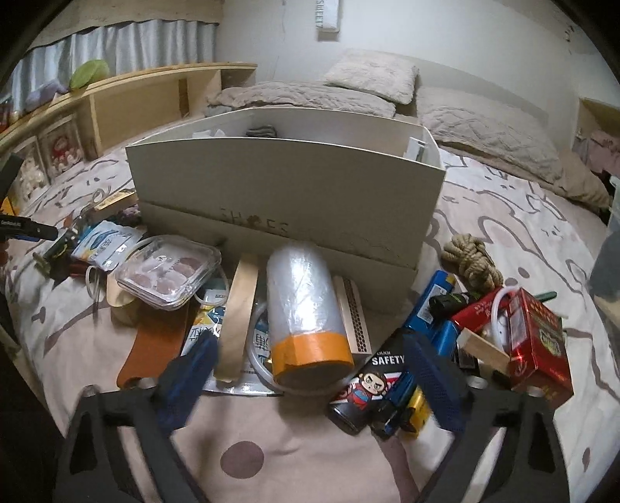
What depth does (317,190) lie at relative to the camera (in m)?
0.14

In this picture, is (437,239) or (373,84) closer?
(437,239)

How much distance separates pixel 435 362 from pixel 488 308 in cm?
11.8

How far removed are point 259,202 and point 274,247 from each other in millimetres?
35

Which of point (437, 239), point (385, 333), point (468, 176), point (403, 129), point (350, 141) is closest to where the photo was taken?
point (385, 333)

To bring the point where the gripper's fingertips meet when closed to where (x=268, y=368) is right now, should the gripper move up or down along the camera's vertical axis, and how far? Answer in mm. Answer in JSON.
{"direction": "down", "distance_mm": 26}

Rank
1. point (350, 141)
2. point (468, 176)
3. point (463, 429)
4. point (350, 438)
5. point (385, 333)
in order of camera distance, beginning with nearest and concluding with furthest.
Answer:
point (463, 429)
point (350, 438)
point (385, 333)
point (350, 141)
point (468, 176)

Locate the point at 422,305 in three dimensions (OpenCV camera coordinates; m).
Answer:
(0.087, 0.031, 0.174)

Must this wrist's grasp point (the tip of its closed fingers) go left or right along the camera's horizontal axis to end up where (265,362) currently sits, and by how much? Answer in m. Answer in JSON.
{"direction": "left", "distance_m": 0.030}

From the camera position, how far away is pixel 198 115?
0.96 metres

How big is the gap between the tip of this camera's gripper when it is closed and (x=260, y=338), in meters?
0.04

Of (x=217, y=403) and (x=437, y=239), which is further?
(x=437, y=239)

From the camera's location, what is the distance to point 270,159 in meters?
0.14

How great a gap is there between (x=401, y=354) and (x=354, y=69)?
108.8cm

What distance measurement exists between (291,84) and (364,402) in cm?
107.6

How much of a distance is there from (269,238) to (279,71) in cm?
141.8

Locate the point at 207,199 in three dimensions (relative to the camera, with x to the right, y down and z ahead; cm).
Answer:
(-8.5, -5.5, 17.7)

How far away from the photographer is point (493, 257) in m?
0.23

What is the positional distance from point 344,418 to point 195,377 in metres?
0.08

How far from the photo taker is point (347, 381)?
0.13m

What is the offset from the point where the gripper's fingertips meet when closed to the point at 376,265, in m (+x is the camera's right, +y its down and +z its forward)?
(0.040, -0.037, 0.023)

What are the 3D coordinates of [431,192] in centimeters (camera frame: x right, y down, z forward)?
(6.3, -4.0, 11.2)

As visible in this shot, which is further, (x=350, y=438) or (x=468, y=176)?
(x=468, y=176)

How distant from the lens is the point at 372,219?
0.446 ft

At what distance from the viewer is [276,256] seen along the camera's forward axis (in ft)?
0.49

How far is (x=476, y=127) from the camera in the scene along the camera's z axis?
23.79 inches

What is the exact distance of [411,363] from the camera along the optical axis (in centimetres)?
9.2
